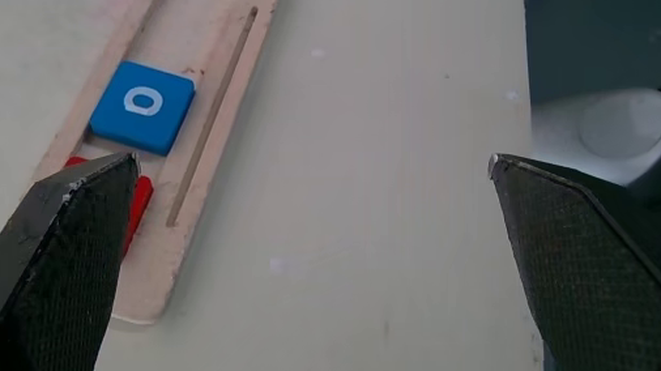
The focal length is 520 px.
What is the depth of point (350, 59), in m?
0.225
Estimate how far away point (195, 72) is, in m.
0.214
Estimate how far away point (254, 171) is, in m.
0.194
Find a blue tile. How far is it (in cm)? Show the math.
Position in the image: (145, 101)
Opposite edges: (104, 94), (182, 120)
Size in pixels = sqrt((182 - 104)^2 + (120 - 94)^2) = 82 px
Real size: about 3.1 cm
Depth = focal length * real size / size in pixels = 520 * 3.1 / 82 = 19.7 cm
